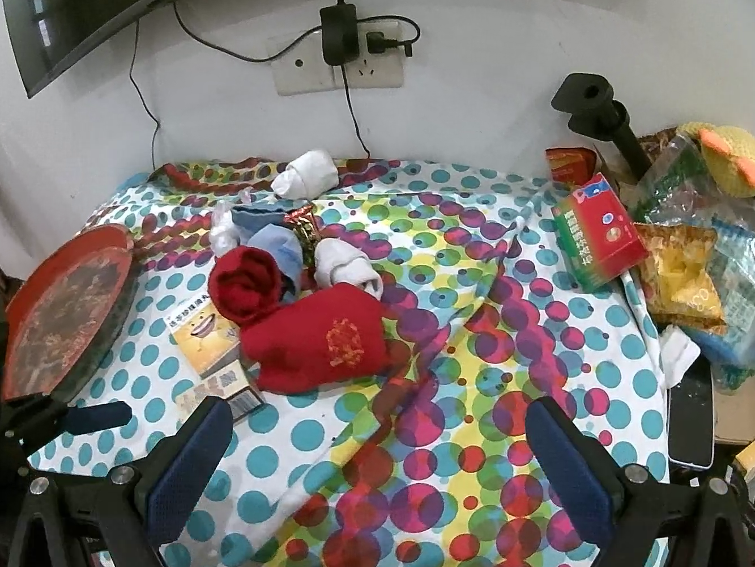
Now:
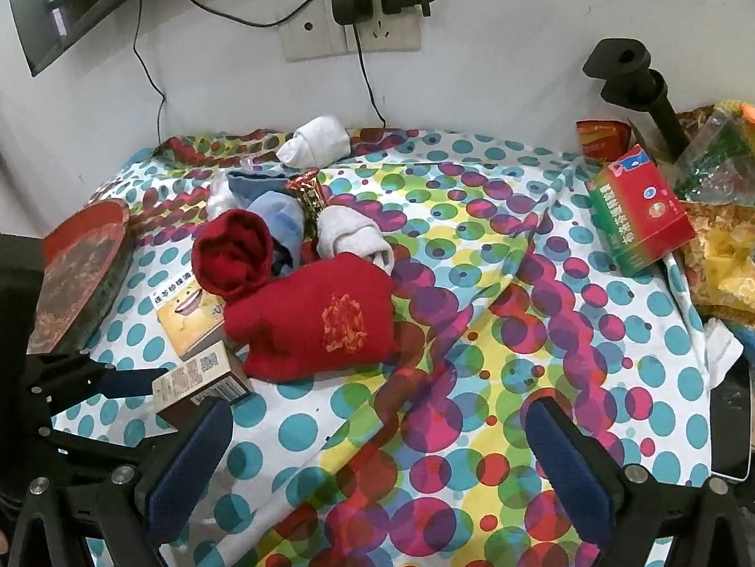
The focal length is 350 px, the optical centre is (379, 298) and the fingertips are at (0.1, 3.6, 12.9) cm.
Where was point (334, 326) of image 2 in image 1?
[336, 345]
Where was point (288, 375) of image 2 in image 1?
[296, 387]
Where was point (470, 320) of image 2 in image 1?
[449, 336]
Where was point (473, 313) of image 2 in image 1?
[451, 331]
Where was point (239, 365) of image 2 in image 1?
[253, 380]
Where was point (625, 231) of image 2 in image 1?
[584, 254]
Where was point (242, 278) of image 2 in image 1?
[255, 306]
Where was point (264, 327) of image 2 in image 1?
[277, 348]
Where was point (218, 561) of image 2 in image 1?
[245, 549]
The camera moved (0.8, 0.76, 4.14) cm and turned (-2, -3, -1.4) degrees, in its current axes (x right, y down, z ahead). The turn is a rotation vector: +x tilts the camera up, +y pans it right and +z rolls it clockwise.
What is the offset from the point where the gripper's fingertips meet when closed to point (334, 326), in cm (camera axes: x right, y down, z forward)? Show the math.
Match in image 1: (336, 345)
Lens distortion: small
With the camera's turn undone = (336, 345) rotated by (2, 3, 1.4) degrees = (354, 332)
Disparity in x = 354 - 334 = 20 px
Pixels from centre = 354 - 379 = -25 px
Depth = (focal length × move right - pixels from centre × move ahead) / disparity = (350 × 0.8 - (-25) × 4.14) / 20 = (280 - (-103.5)) / 20 = 383.5 / 20 = 19.2 cm
Right of the camera = (x - centre x) × depth / focal length = (334 - 379) × 19.2 / 350 = -2.5 cm
Down from the camera = (y - centre y) × depth / focal length = (326 - 298) × 19.2 / 350 = 1.5 cm
Offset = (right, down, depth) - fingertips = (-2.5, 1.5, 19.2) - (0.1, 3.6, 12.9) = (-2.6, -2.1, 6.3) cm
Would closing now pinch that exact spot? no
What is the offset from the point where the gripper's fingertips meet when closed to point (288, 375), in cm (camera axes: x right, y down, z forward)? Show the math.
Match in image 1: (296, 387)
Lens distortion: small
With the camera's turn undone = (296, 387) rotated by (2, 3, 1.4) degrees = (314, 371)
Disparity in x = 314 - 288 = 26 px
Pixels from centre = 314 - 379 = -65 px
Depth = (focal length × move right - pixels from centre × move ahead) / disparity = (350 × 0.8 - (-65) × 4.14) / 26 = (280 - (-269.1)) / 26 = 549.1 / 26 = 21.1 cm
Right of the camera ≈ -5.7 cm
Down from the camera ≈ 4.8 cm
Offset = (right, down, depth) - fingertips = (-5.7, 4.8, 21.1) - (0.1, 3.6, 12.9) = (-5.8, 1.2, 8.2) cm
Would closing now pinch that exact spot? no
